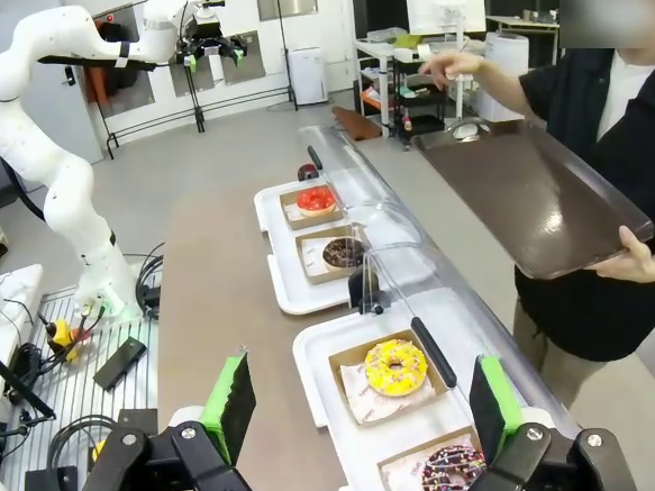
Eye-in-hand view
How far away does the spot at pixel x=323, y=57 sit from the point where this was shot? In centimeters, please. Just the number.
390.6

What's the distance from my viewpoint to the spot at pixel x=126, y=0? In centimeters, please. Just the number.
317.0

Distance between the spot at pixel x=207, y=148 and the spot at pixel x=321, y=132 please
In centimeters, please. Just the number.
298.6

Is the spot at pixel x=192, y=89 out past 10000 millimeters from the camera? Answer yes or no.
No.

